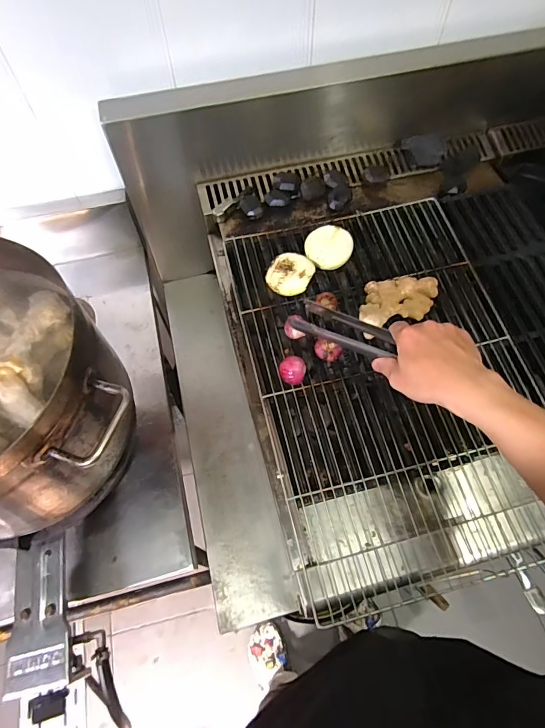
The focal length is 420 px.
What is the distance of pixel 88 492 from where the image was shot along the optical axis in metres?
0.552

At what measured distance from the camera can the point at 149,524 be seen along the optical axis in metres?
0.715

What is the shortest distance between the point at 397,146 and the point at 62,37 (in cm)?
61.9

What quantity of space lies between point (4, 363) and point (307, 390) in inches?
15.29

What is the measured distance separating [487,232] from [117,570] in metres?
0.856

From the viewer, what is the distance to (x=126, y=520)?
71.7 centimetres

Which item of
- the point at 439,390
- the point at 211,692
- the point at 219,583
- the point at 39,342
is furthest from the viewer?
the point at 211,692

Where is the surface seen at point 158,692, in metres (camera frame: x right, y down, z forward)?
(-0.315, 0.906, 1.167)

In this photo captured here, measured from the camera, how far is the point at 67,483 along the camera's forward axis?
1.670ft

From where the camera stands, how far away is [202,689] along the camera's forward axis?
115.8 cm

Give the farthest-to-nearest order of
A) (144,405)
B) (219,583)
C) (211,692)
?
1. (211,692)
2. (144,405)
3. (219,583)

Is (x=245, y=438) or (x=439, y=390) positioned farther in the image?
(x=245, y=438)

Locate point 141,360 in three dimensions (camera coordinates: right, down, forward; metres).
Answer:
(-0.266, -0.008, 0.857)

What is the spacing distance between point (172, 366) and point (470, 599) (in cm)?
106.1

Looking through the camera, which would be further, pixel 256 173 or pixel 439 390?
pixel 256 173

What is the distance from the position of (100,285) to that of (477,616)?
4.368 ft

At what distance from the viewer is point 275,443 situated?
61.4 cm

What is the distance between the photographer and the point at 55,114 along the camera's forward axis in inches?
28.60

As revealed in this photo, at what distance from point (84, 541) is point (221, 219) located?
0.615 metres

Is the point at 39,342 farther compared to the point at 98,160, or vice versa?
the point at 98,160

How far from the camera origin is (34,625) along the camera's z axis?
0.577 meters

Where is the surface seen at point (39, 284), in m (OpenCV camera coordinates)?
(-0.320, -0.110, 0.581)

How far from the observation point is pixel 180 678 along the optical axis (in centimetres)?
117.8
